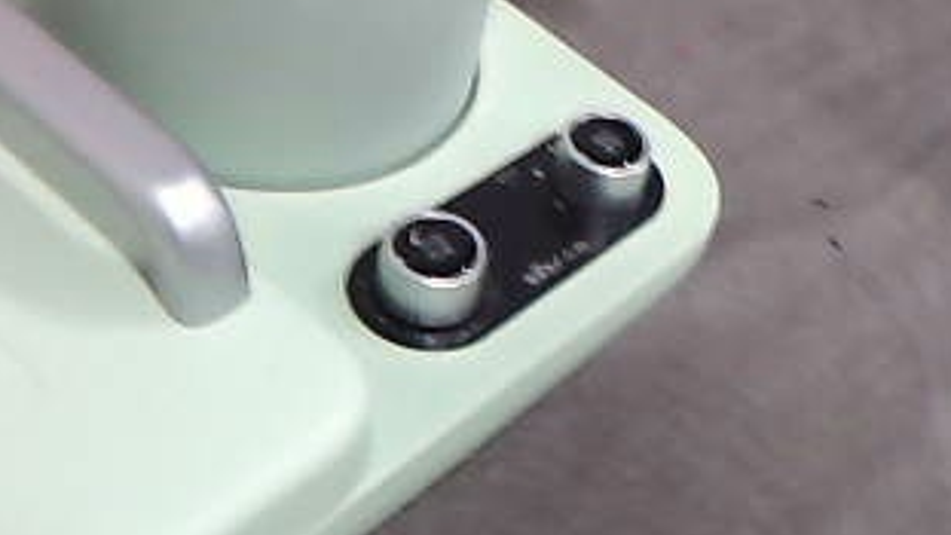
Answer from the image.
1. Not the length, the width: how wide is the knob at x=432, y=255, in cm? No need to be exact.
3 centimetres
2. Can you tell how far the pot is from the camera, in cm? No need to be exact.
42 centimetres
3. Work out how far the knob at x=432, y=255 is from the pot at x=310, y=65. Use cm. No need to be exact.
7 centimetres
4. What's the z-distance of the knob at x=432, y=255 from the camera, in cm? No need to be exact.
43 centimetres
